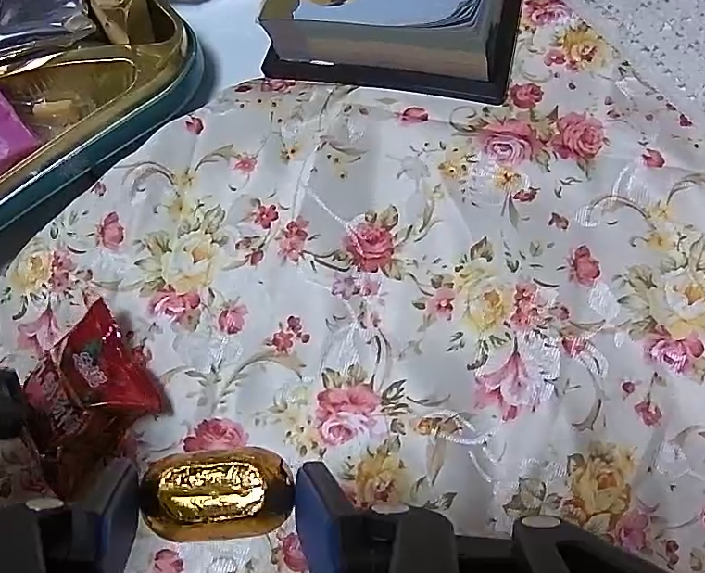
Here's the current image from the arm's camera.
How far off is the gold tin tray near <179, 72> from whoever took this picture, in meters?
~0.346 m
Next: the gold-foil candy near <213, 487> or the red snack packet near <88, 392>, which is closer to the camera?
the gold-foil candy
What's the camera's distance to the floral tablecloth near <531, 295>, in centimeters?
~28.9 cm
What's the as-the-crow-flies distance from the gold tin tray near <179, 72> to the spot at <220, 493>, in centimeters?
~27.3 cm
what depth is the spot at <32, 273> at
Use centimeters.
~33.1 cm
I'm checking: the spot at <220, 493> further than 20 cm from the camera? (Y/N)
N
